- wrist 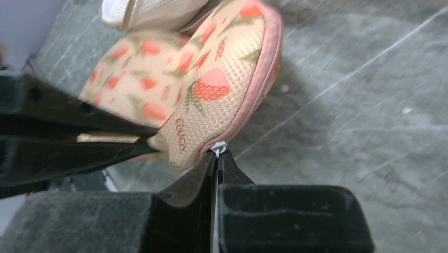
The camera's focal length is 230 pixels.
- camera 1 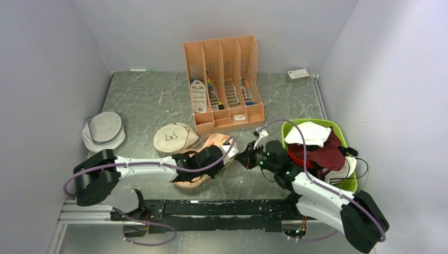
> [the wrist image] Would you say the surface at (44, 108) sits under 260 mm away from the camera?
yes
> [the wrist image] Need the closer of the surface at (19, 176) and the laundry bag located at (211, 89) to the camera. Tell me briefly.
That would be the surface at (19, 176).
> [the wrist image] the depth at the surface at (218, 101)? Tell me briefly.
142 mm from the camera.
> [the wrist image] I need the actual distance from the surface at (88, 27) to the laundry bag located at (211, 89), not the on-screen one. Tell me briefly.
453 mm
